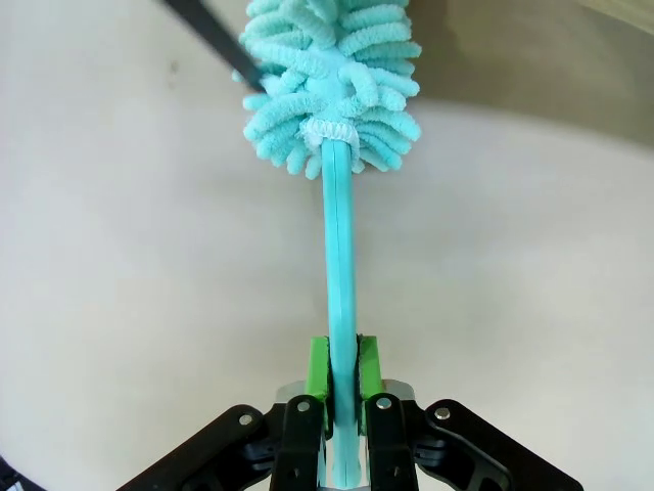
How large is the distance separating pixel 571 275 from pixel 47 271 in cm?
38.1

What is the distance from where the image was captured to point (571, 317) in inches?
8.03

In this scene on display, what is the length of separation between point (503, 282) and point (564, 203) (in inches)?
2.53

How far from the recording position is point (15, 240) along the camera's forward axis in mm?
235

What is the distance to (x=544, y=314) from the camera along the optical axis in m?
0.206

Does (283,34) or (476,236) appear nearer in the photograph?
(283,34)

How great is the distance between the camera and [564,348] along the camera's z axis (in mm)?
207

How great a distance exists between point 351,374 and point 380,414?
0.093ft

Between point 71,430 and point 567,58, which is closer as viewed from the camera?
point 567,58

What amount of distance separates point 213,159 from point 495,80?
17.9 cm

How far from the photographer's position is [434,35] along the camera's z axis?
195 mm

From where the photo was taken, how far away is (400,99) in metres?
0.125

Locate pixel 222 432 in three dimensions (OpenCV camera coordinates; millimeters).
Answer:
(-32, 52, 95)

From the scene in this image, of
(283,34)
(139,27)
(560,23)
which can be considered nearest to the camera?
(283,34)

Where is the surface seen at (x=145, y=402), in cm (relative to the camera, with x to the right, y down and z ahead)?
(-14.1, 11.3, 23.8)

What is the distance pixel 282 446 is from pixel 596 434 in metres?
0.265

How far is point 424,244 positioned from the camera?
208mm

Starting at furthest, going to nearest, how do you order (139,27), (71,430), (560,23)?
1. (71,430)
2. (139,27)
3. (560,23)

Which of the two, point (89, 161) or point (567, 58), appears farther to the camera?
point (89, 161)

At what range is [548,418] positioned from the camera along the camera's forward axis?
0.697ft

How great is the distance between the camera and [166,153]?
0.214 m

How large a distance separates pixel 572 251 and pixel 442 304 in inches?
3.63

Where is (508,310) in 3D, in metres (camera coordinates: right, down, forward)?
(0.107, 0.036, 0.208)
